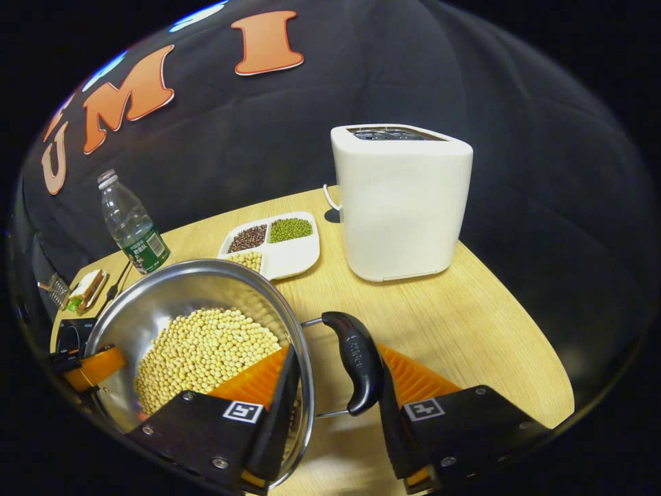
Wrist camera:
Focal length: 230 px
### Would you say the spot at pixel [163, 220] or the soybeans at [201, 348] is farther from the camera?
the spot at pixel [163, 220]

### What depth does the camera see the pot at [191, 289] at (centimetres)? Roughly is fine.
20cm

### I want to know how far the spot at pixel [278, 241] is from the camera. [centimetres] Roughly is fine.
31cm

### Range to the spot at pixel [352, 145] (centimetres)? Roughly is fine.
15cm

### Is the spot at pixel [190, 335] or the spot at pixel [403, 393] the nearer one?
the spot at pixel [403, 393]

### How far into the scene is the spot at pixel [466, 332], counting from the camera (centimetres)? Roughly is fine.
16cm

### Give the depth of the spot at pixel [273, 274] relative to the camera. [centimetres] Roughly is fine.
25cm

